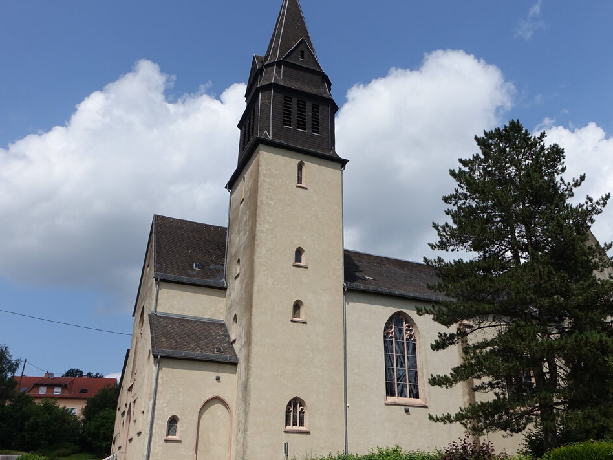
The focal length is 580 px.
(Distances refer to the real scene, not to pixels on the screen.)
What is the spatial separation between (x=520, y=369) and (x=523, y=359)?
33cm

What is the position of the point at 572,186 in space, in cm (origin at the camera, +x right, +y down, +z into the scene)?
(848, -138, 1826)

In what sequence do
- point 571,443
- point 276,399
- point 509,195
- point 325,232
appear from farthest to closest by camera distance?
point 325,232 > point 276,399 > point 509,195 > point 571,443

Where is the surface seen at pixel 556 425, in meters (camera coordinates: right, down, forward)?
(7.12, 5.57, 16.31)

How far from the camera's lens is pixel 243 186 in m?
28.6

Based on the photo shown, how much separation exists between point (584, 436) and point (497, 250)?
6117mm

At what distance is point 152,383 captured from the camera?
22.4 metres

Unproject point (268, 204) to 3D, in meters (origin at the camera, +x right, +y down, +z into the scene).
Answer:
(-1.66, -1.11, 25.78)

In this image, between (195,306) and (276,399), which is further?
(195,306)

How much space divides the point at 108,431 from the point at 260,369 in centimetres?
3981

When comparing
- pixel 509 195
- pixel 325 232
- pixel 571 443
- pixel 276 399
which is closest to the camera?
pixel 571 443

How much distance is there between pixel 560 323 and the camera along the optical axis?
694 inches

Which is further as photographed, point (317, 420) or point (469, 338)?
point (469, 338)

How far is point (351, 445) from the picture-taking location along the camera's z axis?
22737 mm

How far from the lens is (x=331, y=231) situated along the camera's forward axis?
26.4 metres

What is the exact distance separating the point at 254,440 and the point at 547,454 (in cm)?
1072

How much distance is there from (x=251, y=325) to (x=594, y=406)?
12.5 meters

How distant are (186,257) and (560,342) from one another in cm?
1852

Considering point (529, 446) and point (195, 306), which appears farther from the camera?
point (195, 306)

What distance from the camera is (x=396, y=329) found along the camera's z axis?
26.2 m

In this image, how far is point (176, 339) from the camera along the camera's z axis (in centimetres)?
2386

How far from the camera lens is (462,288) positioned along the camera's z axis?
18.0 metres

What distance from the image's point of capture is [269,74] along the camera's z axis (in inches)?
1128
